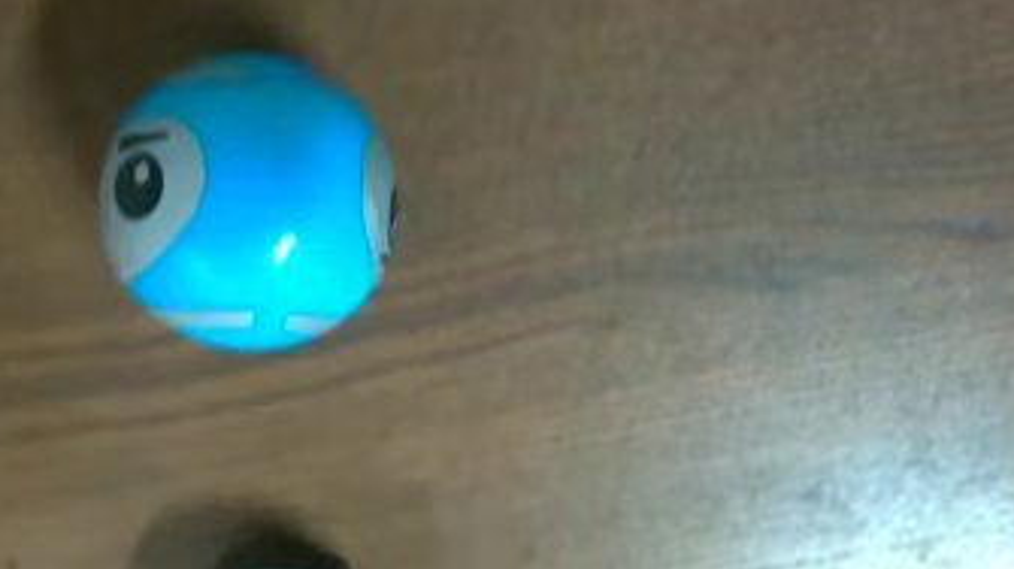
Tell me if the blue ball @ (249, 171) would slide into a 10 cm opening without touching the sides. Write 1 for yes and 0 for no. 1
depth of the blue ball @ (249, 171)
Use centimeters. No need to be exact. 18 cm
